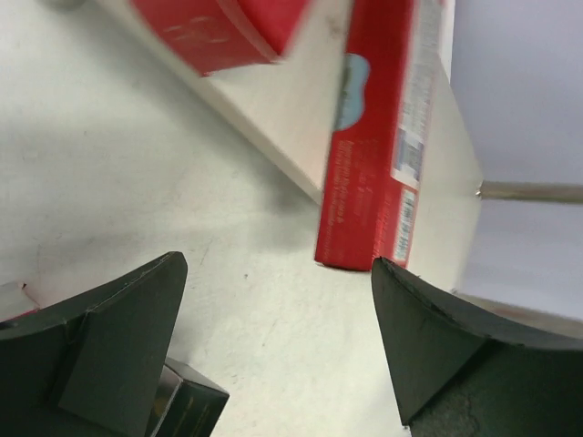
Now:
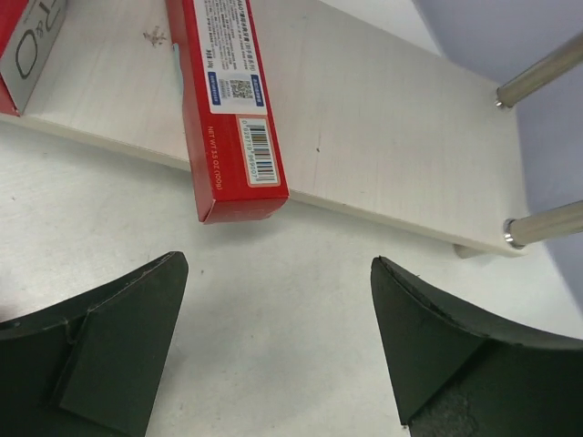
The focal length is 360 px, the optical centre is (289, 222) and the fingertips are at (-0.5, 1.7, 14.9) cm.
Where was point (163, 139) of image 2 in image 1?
[309, 156]
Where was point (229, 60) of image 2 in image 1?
[413, 120]
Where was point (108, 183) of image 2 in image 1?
[193, 150]
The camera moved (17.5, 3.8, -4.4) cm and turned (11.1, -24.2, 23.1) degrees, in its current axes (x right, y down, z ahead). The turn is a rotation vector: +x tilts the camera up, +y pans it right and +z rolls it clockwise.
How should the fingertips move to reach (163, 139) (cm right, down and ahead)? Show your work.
Match in image 1: (309, 156)
Lens distortion: small
With the camera's turn undone = (309, 156) rotated by (-11.1, 24.2, -23.1) degrees = (452, 187)
Shift in x = 452 - 163 = 289 px
Pixels from centre = 452 - 289 = 163 px
Depth = (focal length * move right - pixels from centre * move ahead) / shift = (360 * 17.5 - 163 * (-4.4)) / 289 = (6300 - (-717.2)) / 289 = 7017.2 / 289 = 24.3 cm
Right of the camera = (x - centre x) * depth / focal length = (163 - 289) * 24.3 / 360 = -8.5 cm
Down from the camera = (y - centre y) * depth / focal length = (139 - 222) * 24.3 / 360 = -5.6 cm
Offset = (right, down, depth) - fingertips = (-8.5, -5.6, 24.3) - (-0.5, 1.7, 14.9) = (-8.0, -7.3, 9.4) cm
Between the fingers? no
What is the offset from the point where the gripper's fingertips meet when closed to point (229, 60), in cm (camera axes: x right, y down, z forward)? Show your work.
Match in image 1: (413, 120)
Lens distortion: small
With the camera's turn undone = (413, 120) rotated by (-11.1, 24.2, -23.1) degrees = (555, 94)
Shift in x = 555 - 229 = 326 px
Pixels from centre = 555 - 289 = 266 px
Depth = (focal length * move right - pixels from centre * move ahead) / shift = (360 * 17.5 - 266 * (-4.4)) / 326 = (6300 - (-1170.4)) / 326 = 7470.4 / 326 = 22.9 cm
Right of the camera = (x - centre x) * depth / focal length = (229 - 289) * 22.9 / 360 = -3.8 cm
Down from the camera = (y - centre y) * depth / focal length = (60 - 222) * 22.9 / 360 = -10.3 cm
Offset = (right, down, depth) - fingertips = (-3.8, -10.3, 22.9) - (-0.5, 1.7, 14.9) = (-3.3, -12.0, 8.0) cm
Between the fingers? no
